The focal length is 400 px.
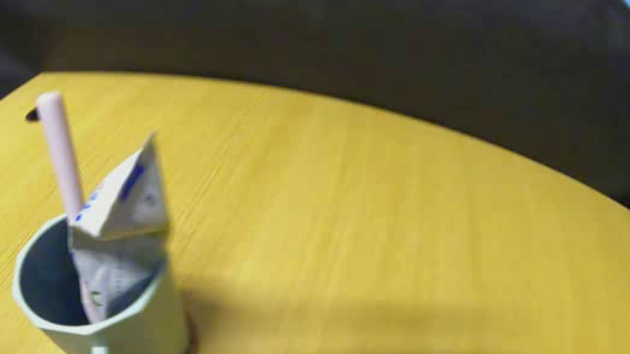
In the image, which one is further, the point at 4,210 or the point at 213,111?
the point at 213,111

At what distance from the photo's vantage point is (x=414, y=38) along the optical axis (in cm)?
42.1

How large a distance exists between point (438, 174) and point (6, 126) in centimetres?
55.9

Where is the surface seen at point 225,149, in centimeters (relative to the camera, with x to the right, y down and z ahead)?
(-9.2, -3.5, 40.6)

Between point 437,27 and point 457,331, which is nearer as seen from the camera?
point 457,331

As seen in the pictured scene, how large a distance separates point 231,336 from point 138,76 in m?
0.471

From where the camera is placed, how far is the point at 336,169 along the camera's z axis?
403 millimetres

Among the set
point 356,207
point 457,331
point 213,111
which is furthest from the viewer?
point 213,111

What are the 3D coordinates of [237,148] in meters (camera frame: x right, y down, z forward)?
(-0.080, -0.036, 0.410)

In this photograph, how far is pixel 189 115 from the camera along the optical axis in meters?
0.456

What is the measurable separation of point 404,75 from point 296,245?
28.7 centimetres

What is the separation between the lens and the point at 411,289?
0.959 feet

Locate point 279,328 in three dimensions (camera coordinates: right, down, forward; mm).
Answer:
(-21, 116, 247)

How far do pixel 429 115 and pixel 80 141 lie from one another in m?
0.428

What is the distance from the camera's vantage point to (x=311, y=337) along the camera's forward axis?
9.63 inches

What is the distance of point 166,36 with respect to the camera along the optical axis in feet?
1.513

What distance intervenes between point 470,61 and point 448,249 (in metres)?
0.258

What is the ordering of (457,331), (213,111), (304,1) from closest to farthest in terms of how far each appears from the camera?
(457,331) → (304,1) → (213,111)

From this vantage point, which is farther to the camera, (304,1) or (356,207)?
(304,1)

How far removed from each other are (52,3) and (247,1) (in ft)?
0.884

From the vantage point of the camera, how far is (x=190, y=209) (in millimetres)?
325

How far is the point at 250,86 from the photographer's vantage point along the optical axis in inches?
21.05

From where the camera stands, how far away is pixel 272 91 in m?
0.531
